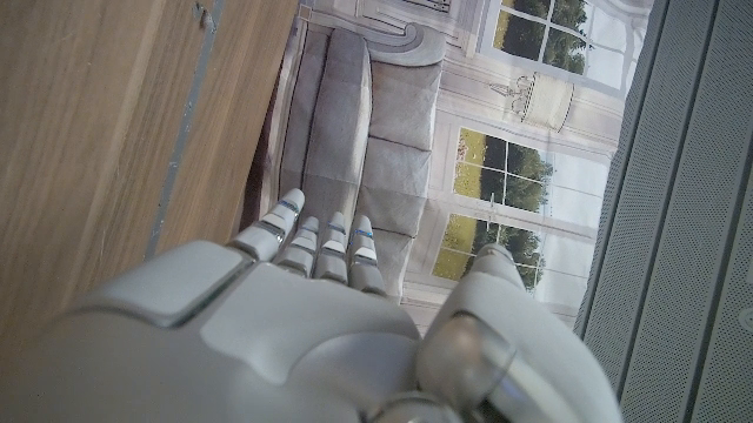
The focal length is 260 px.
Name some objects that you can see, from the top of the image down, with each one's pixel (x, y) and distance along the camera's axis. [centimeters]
gray perforated panel: [632, 112], 132.7 cm
gray perforated panel: [638, 220], 119.4 cm

